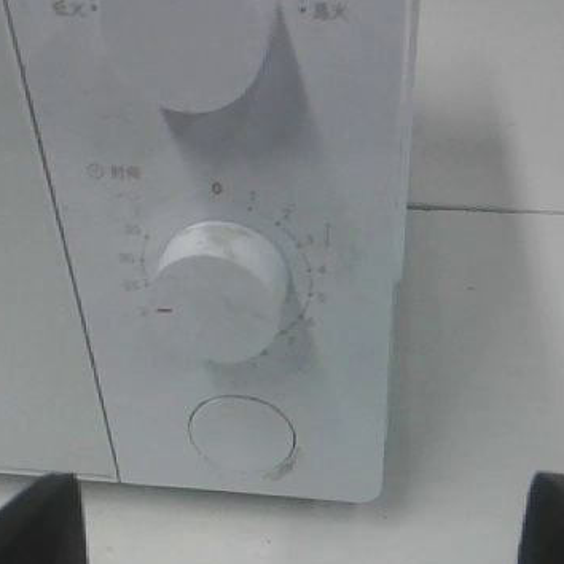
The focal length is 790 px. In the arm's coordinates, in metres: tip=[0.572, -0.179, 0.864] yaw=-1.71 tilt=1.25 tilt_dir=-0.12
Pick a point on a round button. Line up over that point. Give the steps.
Round button: at (242, 435)
Spot straight below the gripper: below the picture
Error right in the picture ≈ -0.020 m
Error up in the picture ≈ 0.107 m
Picture right, in the arm's axes = (cos(yaw), sin(yaw)) = (cos(-1.71), sin(-1.71)) = (-0.139, -0.990)
Picture up, in the arm's axes = (-sin(yaw), cos(yaw)) = (0.990, -0.139)
Move = error right · picture right + error up · picture up = -0.020 · (-0.139, -0.990) + 0.107 · (0.990, -0.139) = (0.109, 0.005) m
Goal = tip + move = (0.572, -0.179) + (0.109, 0.005) = (0.681, -0.174) m
Length of the move = √(0.109² + 0.005²) = 0.109 m
Already lined up (within 0.02 m)? 0.109 ≥ 0.02, so no
